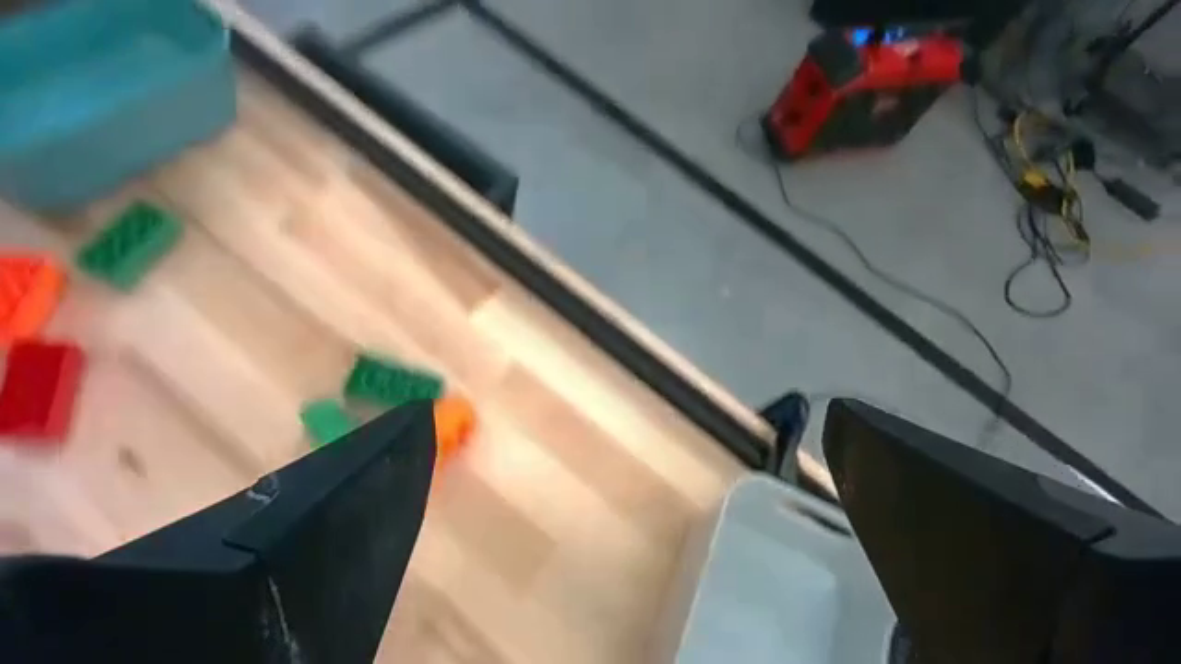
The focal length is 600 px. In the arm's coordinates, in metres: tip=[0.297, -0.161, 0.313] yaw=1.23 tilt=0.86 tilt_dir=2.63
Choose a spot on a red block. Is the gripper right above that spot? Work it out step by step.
Red block: pixel (43, 375)
Spot straight below the gripper: (508, 581)
Gap right in the image ≈ -0.301 m
Gap up in the image ≈ 0.109 m
Image right, in the arm's axes = (cos(yaw), sin(yaw)) = (cos(1.23), sin(1.23)) = (0.334, 0.942)
Image up, in the arm's axes = (-sin(yaw), cos(yaw)) = (-0.942, 0.334)
Move = gap right * image right + gap up * image up = -0.301 * (0.334, 0.942) + 0.109 * (-0.942, 0.334) = (-0.203, -0.247) m
Target = tip + move = (0.297, -0.161) + (-0.203, -0.247) = (0.094, -0.408) m
Length of the move = sqrt((-0.203)^2 + (-0.247)^2) = 0.320 m
Lined up (within 0.02 m)? 0.320 >= 0.02, so no
